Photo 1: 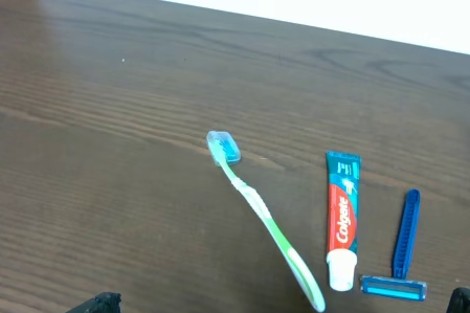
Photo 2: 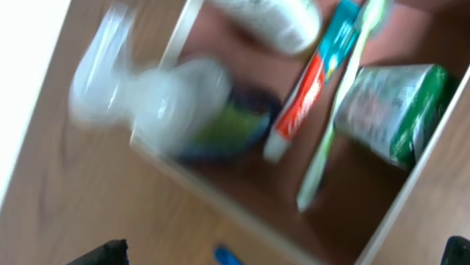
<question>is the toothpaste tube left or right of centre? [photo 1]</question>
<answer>right</answer>
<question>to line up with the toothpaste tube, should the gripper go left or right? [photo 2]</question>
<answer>right</answer>
